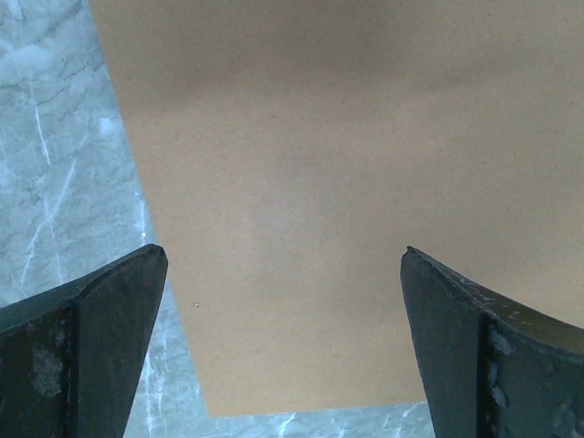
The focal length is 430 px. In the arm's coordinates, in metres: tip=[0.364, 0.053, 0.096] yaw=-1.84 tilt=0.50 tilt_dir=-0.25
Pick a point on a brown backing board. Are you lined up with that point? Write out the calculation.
Brown backing board: pixel (458, 111)
Where the gripper would land: (289, 176)
Offset right in the picture ≈ 0.084 m
Offset up in the picture ≈ 0.036 m
Picture right, in the arm's axes = (cos(yaw), sin(yaw)) = (cos(-1.84), sin(-1.84)) = (-0.266, -0.964)
Picture up, in the arm's axes = (-sin(yaw), cos(yaw)) = (0.964, -0.266)
Move = offset right × picture right + offset up × picture up = 0.084 × (-0.266, -0.964) + 0.036 × (0.964, -0.266) = (0.012, -0.091) m
Goal = tip + move = (0.364, 0.053) + (0.012, -0.091) = (0.376, -0.038) m
Length of the move = √(0.012² + (-0.091)²) = 0.092 m
Lined up (within 0.02 m)? 0.092 ≥ 0.02, so no
